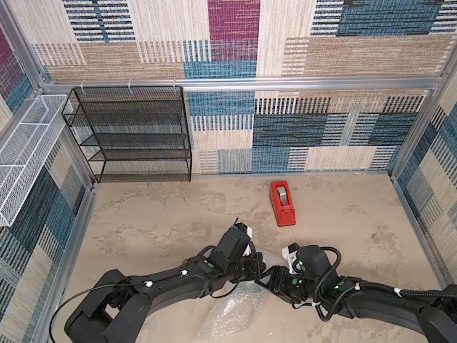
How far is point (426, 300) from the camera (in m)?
0.502
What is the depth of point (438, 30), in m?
0.863
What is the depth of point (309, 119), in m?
1.090
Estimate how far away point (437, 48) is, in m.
0.904
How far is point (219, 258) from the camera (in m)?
0.712
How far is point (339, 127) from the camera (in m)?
1.122
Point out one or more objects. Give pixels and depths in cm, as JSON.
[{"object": "black wire mesh shelf", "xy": [129, 134], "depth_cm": 112.1}, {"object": "red tape dispenser", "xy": [279, 192], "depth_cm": 108.0}]
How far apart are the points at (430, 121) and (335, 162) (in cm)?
33.5
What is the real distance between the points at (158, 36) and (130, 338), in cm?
75.5
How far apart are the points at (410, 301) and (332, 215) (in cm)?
60.4
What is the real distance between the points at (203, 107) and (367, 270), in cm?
73.1
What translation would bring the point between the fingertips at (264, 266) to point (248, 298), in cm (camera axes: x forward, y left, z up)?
-4.3, 4.7, -7.6
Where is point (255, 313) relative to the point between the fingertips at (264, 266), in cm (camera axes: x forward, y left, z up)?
-3.3, 3.0, -12.0
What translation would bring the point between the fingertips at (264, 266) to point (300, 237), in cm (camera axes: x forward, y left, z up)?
16.2, -13.6, 6.8
